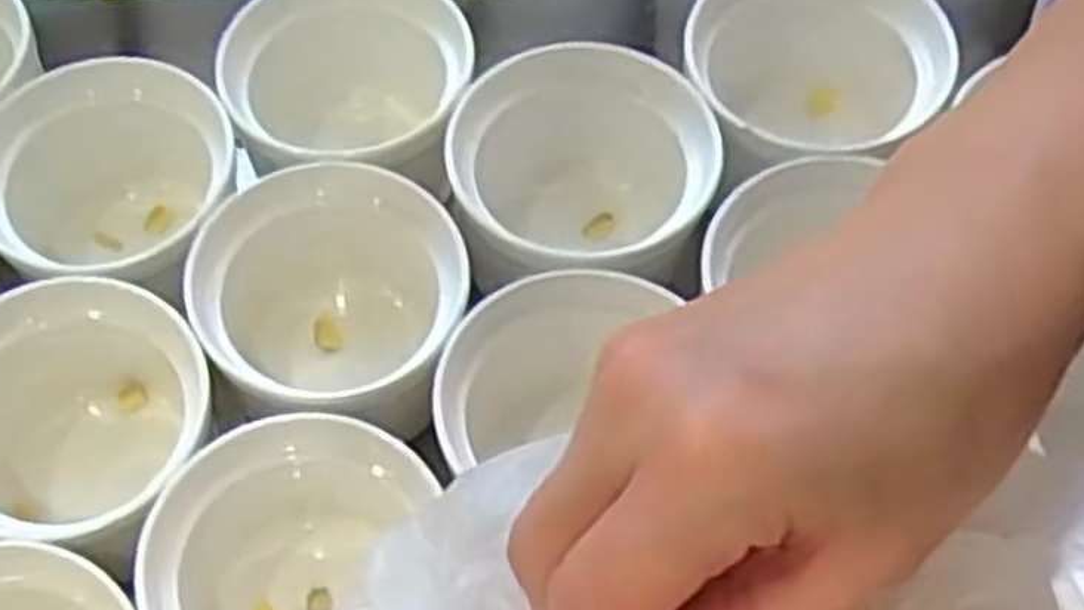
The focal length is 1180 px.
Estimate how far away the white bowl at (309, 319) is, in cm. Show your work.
Edge pixels: (182, 297), (470, 297)
Physical size ~ 10.6 cm
Apparent size = 470 - 182 = 288 px
Depth = focal length * physical size / apparent size = 1180 * 10.6 / 288 = 43.4 cm
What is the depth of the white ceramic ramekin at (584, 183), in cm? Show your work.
Edge pixels: (445, 166), (723, 166)
Physical size ~ 10.8 cm
Apparent size = 723 - 445 = 278 px
Depth = focal length * physical size / apparent size = 1180 * 10.8 / 278 = 45.8 cm
